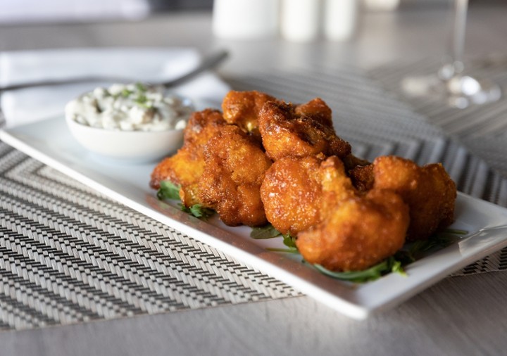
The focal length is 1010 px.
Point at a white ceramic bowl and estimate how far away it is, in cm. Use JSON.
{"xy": [127, 142], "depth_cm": 64.1}
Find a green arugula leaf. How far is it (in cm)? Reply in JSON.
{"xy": [367, 272], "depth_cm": 49.9}
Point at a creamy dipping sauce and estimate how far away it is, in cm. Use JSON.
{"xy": [129, 108], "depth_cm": 66.2}
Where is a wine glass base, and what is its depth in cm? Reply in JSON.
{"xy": [452, 90], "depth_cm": 88.5}
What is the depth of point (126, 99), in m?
0.669
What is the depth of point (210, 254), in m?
0.551
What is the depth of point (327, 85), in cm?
89.4
